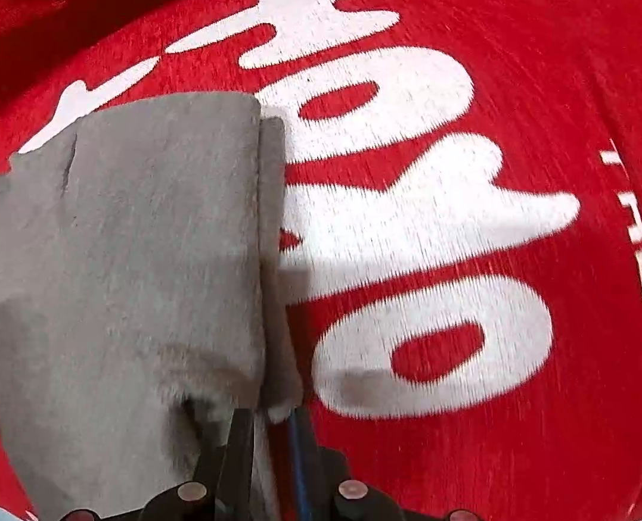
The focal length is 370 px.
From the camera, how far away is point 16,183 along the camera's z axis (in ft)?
0.678

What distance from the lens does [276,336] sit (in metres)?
0.161

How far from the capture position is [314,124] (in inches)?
7.75

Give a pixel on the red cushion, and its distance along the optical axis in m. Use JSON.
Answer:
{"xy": [545, 399], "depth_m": 0.159}

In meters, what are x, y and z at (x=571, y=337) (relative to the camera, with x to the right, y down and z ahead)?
(0.137, 0.033, 0.162)

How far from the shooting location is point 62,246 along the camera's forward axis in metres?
0.169

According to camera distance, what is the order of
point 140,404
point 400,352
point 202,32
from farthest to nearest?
point 202,32 → point 400,352 → point 140,404

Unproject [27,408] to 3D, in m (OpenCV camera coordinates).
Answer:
(-0.184, 0.086, 0.162)

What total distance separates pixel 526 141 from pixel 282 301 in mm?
165

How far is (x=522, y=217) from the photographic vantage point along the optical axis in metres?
0.173

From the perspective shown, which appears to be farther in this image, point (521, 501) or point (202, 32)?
point (202, 32)

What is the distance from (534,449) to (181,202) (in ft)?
0.723

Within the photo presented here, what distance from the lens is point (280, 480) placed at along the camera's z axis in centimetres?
16.9

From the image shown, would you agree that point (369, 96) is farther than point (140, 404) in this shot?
Yes

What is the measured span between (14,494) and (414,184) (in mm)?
502

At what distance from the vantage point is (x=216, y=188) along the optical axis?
0.159m

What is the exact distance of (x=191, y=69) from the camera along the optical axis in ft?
0.738

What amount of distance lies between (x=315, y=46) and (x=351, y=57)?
0.026 m
